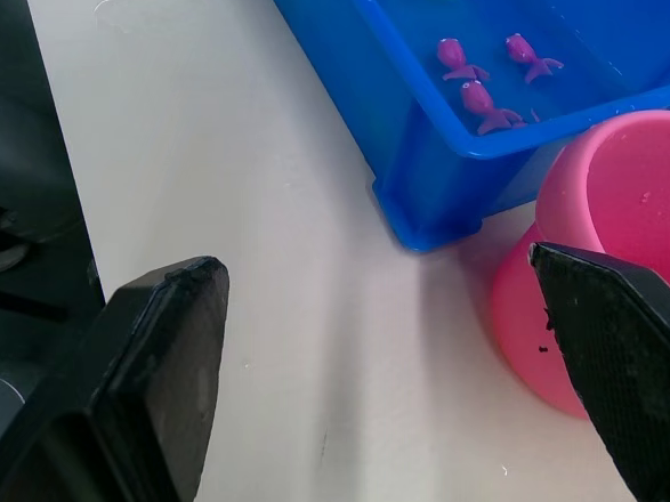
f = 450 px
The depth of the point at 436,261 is 24 cm.
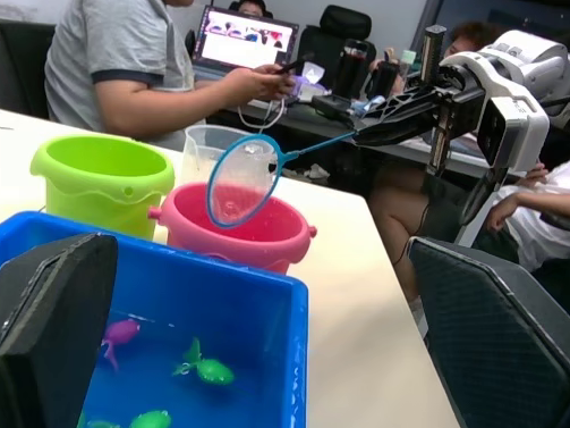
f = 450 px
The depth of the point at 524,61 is 34 cm.
